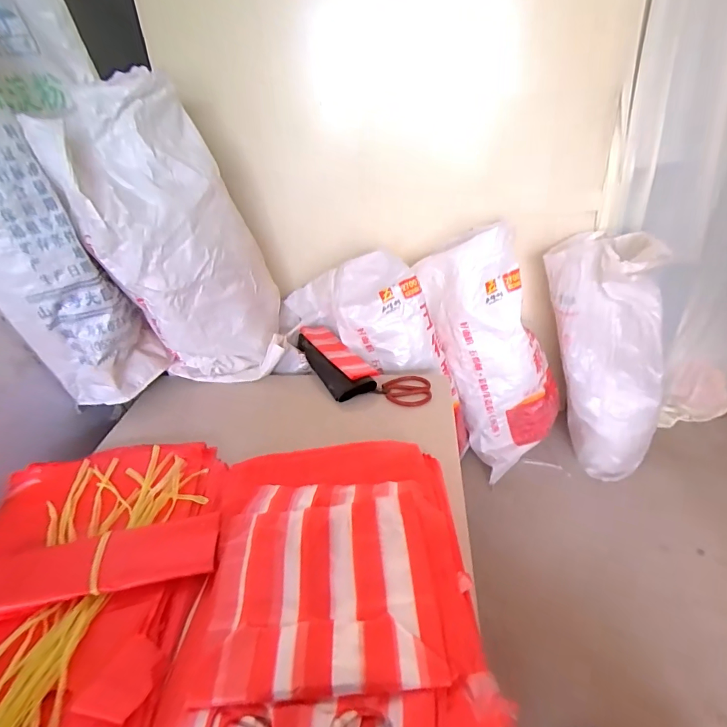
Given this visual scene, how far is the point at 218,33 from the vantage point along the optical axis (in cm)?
112.3

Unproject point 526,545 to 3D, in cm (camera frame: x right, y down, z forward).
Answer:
(47.2, 52.8, 123.1)

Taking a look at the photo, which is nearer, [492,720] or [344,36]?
[492,720]

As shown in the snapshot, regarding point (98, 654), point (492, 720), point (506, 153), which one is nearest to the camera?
point (492, 720)

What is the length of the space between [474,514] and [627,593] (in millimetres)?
421

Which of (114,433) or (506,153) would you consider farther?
(506,153)

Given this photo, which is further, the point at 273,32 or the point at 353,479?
the point at 273,32

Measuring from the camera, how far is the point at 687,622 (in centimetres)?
103.0

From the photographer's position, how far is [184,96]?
3.719 feet

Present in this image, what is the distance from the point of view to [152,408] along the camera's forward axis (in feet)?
3.573

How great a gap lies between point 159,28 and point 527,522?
5.452ft

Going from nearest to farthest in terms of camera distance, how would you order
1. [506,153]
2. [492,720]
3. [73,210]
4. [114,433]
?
[492,720], [73,210], [114,433], [506,153]

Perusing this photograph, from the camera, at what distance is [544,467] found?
51.89 inches

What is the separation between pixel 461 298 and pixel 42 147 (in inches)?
37.33

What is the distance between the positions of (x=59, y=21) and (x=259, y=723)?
126.6 centimetres

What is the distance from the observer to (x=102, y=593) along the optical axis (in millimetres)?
644

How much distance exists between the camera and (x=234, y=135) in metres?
1.217

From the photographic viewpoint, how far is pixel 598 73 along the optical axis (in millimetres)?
1087

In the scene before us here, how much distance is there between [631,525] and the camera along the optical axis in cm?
118.3

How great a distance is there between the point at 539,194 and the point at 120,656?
1417 mm

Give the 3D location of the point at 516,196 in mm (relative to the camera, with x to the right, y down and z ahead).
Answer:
(465, -505, 1287)

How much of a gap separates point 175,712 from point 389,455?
47.8 cm

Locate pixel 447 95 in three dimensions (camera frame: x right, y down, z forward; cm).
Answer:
(24.7, -78.2, 123.8)
